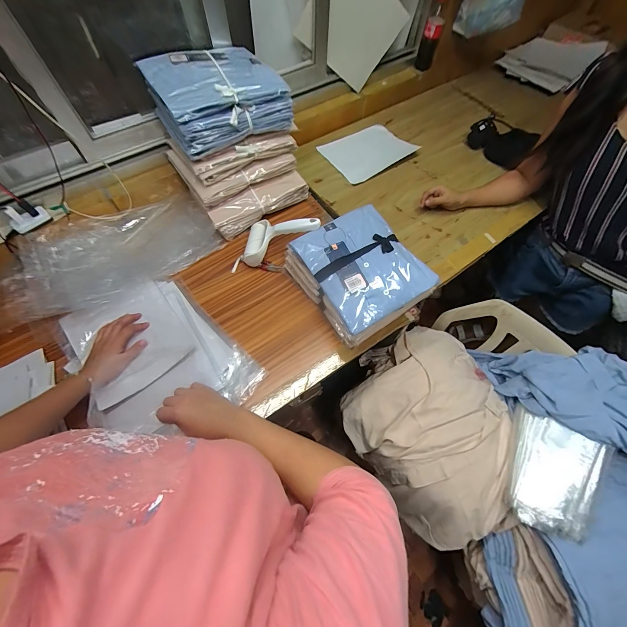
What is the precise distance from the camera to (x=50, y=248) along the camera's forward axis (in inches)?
25.70

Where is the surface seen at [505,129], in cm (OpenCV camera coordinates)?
(60.5, -58.1, 92.0)

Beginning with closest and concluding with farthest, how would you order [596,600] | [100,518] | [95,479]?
1. [100,518]
2. [95,479]
3. [596,600]

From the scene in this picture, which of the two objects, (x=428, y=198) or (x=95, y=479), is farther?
(x=428, y=198)

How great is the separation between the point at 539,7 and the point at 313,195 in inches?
47.45

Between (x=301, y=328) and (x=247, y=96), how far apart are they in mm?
499

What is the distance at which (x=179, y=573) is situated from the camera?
0.161 m

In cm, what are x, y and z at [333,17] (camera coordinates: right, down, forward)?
(5.4, -80.2, 78.9)

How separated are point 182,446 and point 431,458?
0.623 metres

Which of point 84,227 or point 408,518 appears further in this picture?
point 408,518

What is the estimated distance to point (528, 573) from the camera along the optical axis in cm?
71.6

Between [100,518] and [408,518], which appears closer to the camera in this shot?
[100,518]

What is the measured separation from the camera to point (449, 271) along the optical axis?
704mm

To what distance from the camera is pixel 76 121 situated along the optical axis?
2.066 feet

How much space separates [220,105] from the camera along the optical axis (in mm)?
586

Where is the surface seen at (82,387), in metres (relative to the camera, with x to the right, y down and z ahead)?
(-0.414, 0.133, 0.522)

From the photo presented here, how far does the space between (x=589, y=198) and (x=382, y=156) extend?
0.536 metres

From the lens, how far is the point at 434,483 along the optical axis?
2.284 ft

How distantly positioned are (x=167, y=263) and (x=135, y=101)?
1.995 feet

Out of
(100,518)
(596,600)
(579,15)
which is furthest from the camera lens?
(579,15)

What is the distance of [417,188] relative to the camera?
0.841 meters

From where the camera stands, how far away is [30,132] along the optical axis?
741mm

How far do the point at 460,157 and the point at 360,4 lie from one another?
1.628ft
